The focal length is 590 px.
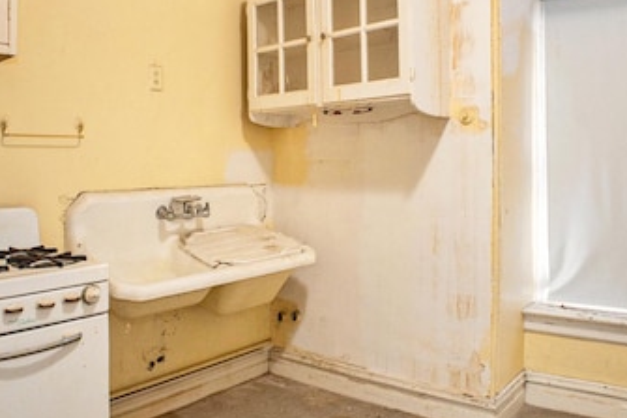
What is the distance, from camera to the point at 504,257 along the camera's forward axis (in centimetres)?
260

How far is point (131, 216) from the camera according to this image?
2.73 metres

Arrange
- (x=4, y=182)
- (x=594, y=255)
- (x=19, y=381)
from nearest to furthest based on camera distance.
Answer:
(x=19, y=381)
(x=4, y=182)
(x=594, y=255)

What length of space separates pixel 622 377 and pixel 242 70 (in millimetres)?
2365

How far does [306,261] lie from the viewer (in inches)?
108

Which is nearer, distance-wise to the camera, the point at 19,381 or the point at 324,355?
the point at 19,381

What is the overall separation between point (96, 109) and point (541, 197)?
7.10ft

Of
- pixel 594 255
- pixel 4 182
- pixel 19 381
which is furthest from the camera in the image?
pixel 594 255

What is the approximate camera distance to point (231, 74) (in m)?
3.10

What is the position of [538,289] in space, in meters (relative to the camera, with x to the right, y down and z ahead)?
(1.16, 0.41, 3.00)

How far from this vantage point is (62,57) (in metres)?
2.49

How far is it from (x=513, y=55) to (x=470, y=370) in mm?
1424

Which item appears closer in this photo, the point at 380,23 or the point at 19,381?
the point at 19,381

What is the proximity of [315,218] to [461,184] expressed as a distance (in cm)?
88

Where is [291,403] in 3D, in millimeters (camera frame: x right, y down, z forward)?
(-91, 913, 2976)

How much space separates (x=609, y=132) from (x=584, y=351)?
40.8 inches

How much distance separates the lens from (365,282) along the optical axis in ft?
9.76

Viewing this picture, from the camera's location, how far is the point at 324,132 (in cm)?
308

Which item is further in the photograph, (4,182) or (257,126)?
(257,126)

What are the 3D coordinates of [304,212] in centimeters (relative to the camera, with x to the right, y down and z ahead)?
(-4, 1, 321)

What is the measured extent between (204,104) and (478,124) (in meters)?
1.37

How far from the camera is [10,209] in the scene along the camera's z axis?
236cm

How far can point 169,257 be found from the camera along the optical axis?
9.32 ft
